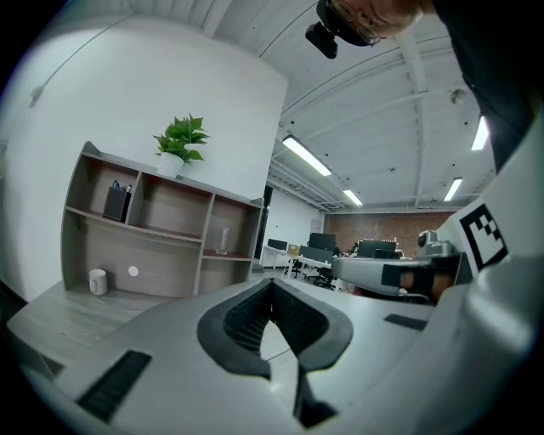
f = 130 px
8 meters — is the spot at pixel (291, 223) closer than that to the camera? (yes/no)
yes
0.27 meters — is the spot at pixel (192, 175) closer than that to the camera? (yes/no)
no
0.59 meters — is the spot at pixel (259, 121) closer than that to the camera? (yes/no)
no
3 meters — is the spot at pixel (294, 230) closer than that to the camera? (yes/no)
no
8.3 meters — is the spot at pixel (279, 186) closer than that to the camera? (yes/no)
yes
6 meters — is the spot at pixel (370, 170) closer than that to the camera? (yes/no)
yes
